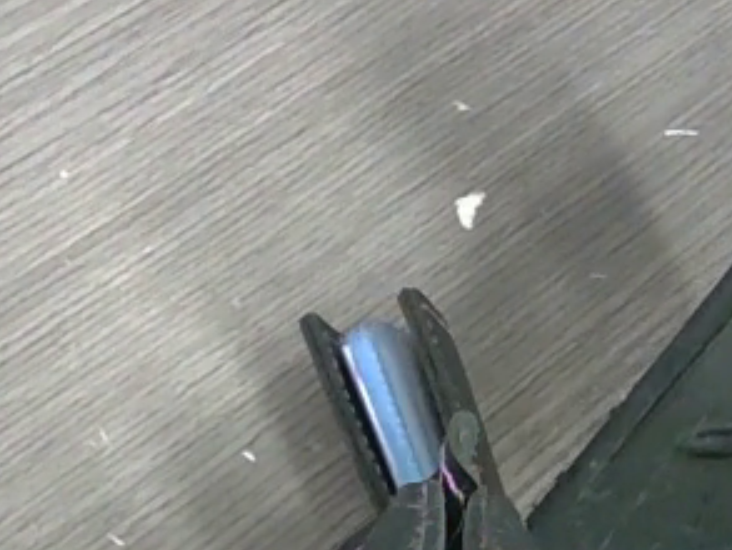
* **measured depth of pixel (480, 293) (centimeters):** 27.1
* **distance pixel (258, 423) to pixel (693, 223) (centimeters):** 12.7
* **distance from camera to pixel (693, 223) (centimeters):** 28.7
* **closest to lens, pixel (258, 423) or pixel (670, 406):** pixel (670, 406)
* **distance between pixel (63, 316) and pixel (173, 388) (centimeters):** 3.0
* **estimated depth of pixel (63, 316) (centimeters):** 25.4
